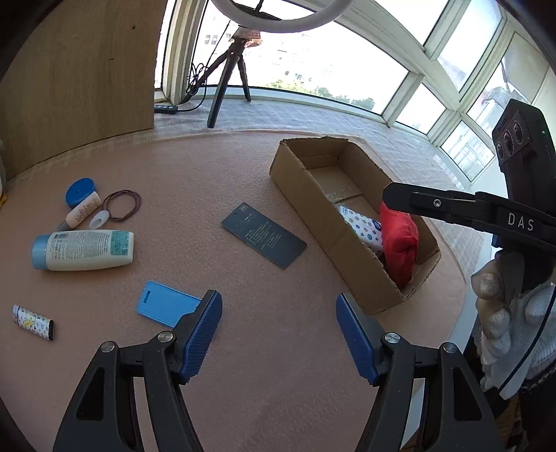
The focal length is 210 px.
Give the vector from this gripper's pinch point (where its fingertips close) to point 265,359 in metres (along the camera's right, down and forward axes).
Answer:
(-0.013, 0.082, 0.050)

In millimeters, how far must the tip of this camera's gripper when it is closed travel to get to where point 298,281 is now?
112

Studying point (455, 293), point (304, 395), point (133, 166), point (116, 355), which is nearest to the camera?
point (116, 355)

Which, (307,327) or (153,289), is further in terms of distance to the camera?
(307,327)

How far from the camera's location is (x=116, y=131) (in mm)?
271

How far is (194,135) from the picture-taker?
0.33m

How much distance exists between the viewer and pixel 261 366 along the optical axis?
175 millimetres

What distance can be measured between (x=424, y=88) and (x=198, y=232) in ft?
4.13

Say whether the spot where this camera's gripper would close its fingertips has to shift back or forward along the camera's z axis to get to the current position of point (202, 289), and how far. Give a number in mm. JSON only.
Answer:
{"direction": "forward", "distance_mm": 69}

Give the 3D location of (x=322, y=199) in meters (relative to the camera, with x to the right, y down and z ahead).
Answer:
(0.049, -0.044, 0.240)

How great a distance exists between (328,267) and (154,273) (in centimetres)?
20.2

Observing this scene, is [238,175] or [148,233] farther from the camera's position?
[238,175]

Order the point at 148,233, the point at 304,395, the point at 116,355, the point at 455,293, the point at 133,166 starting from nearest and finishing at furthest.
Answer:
the point at 116,355, the point at 304,395, the point at 148,233, the point at 133,166, the point at 455,293

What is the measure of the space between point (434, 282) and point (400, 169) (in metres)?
0.37

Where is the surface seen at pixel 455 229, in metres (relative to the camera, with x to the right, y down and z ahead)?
(0.537, -0.022, 0.491)

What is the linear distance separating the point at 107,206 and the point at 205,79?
1.087ft

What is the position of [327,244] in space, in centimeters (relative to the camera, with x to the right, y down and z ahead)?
(6.0, 0.9, 26.2)

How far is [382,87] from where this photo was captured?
66.6 centimetres

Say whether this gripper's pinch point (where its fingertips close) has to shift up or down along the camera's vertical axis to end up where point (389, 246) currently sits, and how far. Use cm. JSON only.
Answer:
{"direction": "up", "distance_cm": 2.4}

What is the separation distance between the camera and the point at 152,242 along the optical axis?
0.676 ft

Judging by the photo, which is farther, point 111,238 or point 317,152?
point 317,152

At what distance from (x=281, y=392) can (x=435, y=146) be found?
1.74 meters

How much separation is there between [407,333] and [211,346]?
25.7 centimetres

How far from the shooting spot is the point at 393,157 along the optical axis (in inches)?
23.02

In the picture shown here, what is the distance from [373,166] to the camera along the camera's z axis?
340 millimetres

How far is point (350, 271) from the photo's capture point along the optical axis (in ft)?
0.79

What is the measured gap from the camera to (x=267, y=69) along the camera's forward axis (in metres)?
0.47
